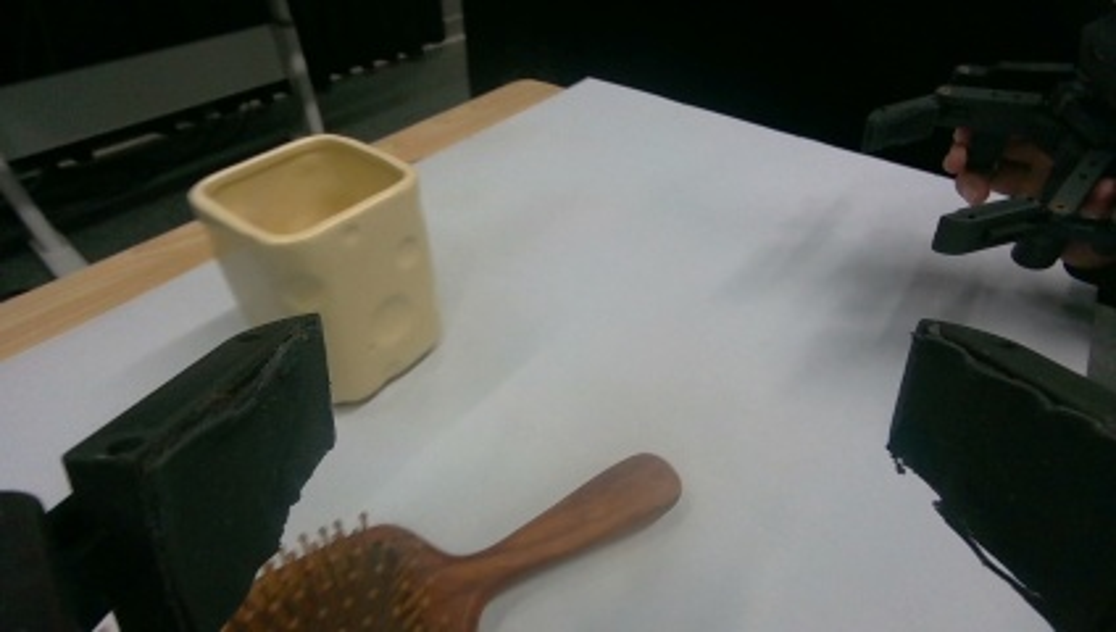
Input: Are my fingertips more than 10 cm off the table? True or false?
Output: True
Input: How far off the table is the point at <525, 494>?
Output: 0.0 cm
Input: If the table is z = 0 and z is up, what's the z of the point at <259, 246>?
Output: 10.9 cm
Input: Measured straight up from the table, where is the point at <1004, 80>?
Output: 12.9 cm
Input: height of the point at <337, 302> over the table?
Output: 7.5 cm
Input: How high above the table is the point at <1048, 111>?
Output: 12.4 cm
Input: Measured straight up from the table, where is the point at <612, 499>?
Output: 1.9 cm
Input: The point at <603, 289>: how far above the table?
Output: 0.0 cm
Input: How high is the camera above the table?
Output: 24.8 cm
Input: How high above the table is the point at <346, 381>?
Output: 2.5 cm
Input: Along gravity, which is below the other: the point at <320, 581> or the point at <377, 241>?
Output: The point at <320, 581>
